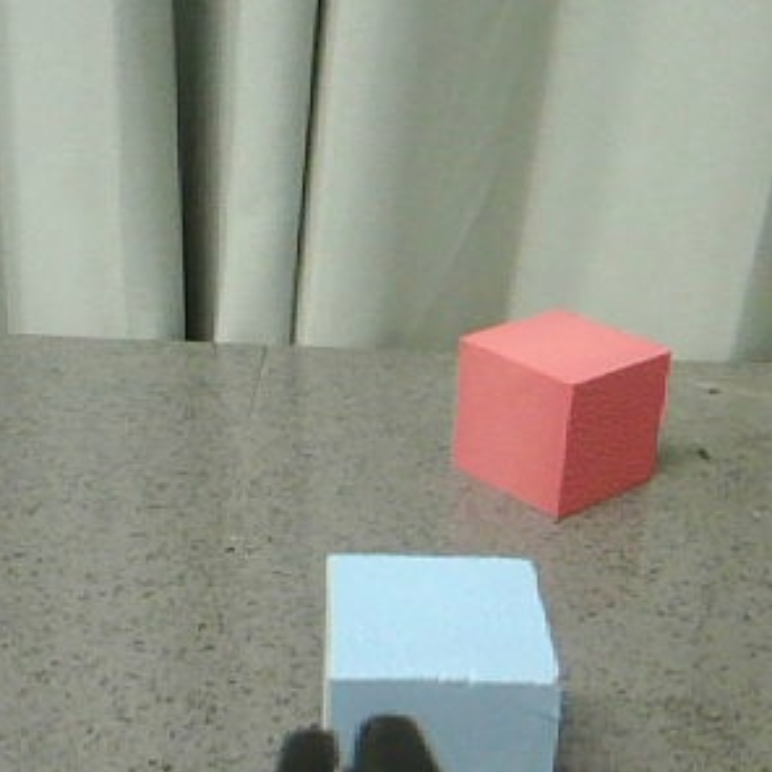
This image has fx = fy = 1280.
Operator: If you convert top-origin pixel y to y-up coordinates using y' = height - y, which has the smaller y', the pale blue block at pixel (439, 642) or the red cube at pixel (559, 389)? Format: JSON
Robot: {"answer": "the pale blue block"}
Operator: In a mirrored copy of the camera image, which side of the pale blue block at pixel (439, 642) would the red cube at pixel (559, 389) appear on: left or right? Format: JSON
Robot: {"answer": "left"}
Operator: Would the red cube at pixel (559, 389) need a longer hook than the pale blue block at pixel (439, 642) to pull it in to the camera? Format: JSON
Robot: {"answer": "yes"}
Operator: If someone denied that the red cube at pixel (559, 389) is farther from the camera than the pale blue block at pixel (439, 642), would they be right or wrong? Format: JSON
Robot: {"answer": "wrong"}
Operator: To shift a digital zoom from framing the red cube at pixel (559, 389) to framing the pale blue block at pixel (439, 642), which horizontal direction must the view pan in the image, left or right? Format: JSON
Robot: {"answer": "left"}
